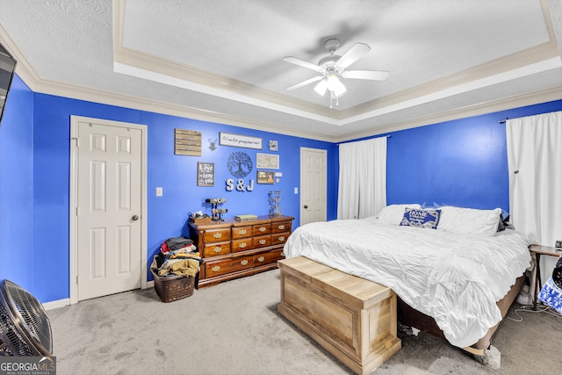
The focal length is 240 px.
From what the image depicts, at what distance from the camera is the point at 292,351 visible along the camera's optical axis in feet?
6.23

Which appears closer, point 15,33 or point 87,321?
point 15,33

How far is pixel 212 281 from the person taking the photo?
313cm

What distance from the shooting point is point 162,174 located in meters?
3.22

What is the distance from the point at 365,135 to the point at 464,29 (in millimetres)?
2662

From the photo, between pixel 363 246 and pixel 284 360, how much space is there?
45.3 inches

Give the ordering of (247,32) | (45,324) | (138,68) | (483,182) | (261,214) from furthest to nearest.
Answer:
(261,214), (483,182), (138,68), (247,32), (45,324)

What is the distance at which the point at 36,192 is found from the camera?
249 cm

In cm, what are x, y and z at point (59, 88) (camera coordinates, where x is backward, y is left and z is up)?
(-257, 240, 107)

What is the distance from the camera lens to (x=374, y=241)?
2.30 meters

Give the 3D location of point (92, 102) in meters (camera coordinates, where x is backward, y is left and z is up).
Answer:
(-2.76, 2.19, 0.99)

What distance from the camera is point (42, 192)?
8.25 ft

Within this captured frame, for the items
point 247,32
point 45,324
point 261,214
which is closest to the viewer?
point 45,324

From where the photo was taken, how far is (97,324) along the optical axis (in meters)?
2.25

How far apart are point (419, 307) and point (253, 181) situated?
9.66 feet

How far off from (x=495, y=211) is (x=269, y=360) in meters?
2.98

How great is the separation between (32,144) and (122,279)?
5.78 feet

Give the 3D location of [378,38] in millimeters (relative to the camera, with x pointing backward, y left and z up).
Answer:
(-2123, -868, 1335)

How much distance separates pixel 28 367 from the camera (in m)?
1.11

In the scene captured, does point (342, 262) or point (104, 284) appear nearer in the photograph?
point (342, 262)

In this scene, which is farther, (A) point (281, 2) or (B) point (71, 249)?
(B) point (71, 249)

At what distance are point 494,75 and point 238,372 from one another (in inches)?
147

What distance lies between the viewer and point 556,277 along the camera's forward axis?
1145 mm
